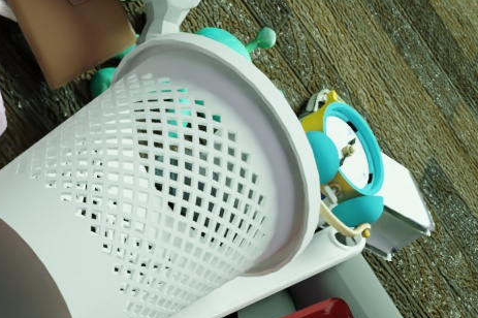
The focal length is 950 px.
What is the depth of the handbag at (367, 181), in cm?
94.1
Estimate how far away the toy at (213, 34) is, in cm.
82.0
